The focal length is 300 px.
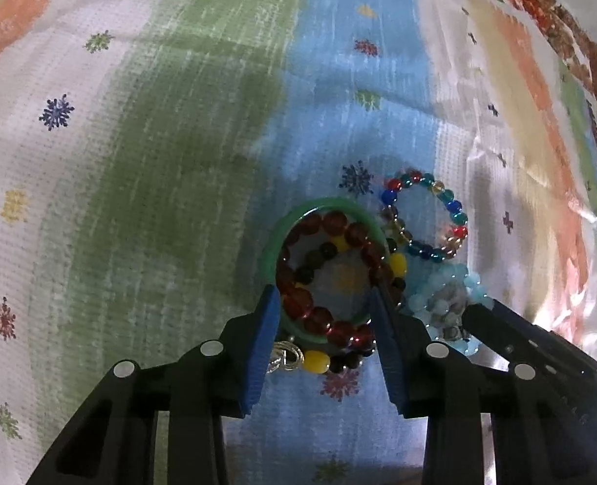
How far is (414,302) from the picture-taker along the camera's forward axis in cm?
16.7

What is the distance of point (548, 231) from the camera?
22.9cm

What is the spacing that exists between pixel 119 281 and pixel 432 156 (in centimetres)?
20.6

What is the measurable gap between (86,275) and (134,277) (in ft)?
0.08

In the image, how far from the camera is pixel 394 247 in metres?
0.17

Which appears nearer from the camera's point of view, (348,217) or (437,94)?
(348,217)

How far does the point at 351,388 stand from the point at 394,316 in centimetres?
7.9

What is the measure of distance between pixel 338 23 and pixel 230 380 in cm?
24.2

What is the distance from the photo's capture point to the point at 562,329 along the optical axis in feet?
0.76

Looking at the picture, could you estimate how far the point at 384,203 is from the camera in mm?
174

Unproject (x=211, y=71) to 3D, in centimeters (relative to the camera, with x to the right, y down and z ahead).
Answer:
(-5.5, -10.0, 15.4)

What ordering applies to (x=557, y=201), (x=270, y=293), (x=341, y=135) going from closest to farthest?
(x=270, y=293) < (x=341, y=135) < (x=557, y=201)

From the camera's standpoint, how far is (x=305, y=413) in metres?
0.14

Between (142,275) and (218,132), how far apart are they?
0.08 meters

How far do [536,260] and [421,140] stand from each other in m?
0.16

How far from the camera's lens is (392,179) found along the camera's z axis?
0.18 metres

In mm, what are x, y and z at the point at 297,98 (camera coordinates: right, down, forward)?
(-2, -87, 167)

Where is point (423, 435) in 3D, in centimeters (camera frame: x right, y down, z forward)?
(7.9, 13.2, 15.8)

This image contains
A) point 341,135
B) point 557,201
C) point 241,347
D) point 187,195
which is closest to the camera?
point 241,347

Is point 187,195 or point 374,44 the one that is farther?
point 374,44

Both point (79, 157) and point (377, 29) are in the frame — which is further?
point (377, 29)

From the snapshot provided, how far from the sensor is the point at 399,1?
0.22 m

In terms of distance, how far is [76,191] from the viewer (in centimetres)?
11.9
